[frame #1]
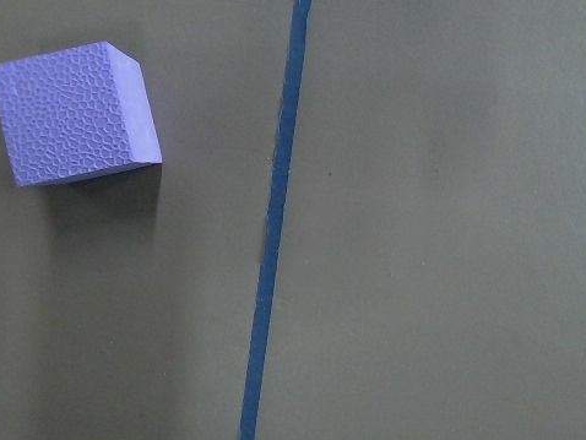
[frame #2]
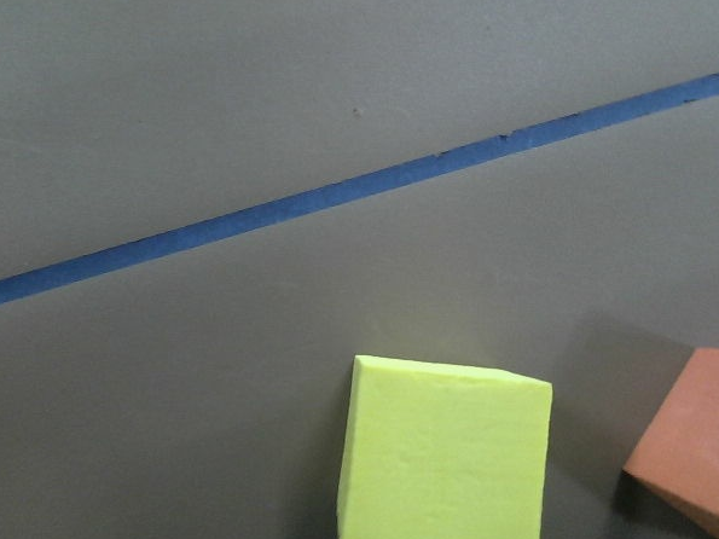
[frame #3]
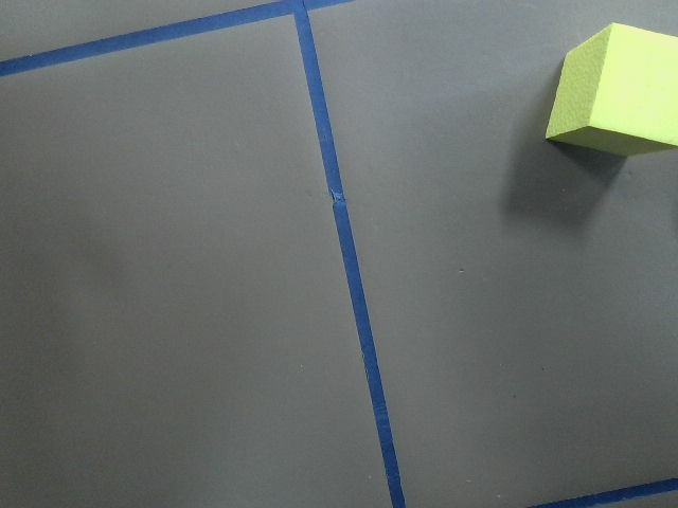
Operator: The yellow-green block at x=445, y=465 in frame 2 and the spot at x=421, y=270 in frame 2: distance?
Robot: Just about 9.0 cm.
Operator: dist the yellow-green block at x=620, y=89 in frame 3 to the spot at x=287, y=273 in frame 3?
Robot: 23.7 cm or so.
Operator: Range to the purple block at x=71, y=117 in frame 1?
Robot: Maybe 28.0 cm.
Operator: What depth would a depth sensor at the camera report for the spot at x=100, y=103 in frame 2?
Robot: The camera is 24.4 cm from the spot at x=100, y=103 in frame 2.
